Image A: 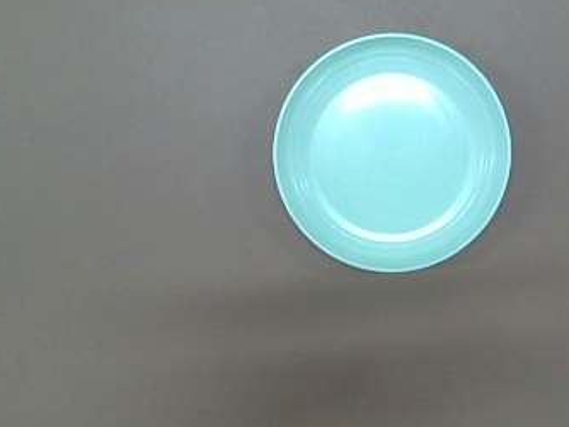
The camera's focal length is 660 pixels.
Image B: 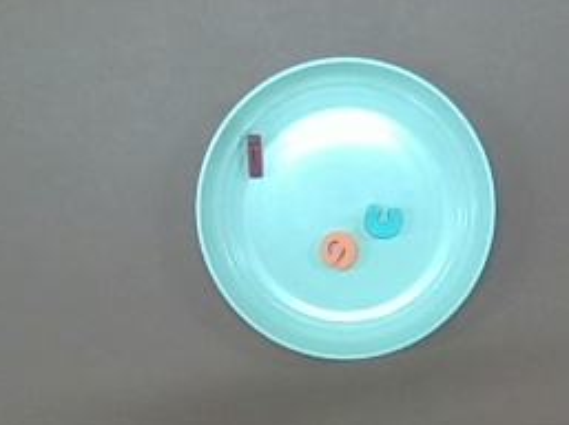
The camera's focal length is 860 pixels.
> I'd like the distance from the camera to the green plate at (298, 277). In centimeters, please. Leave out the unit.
59.1
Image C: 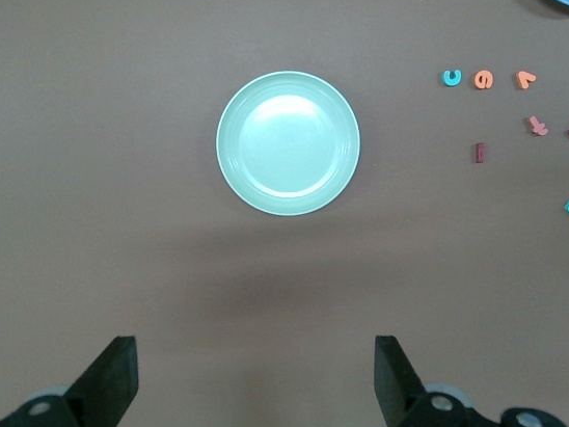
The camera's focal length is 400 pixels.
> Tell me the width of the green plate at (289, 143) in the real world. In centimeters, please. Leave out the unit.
19.8
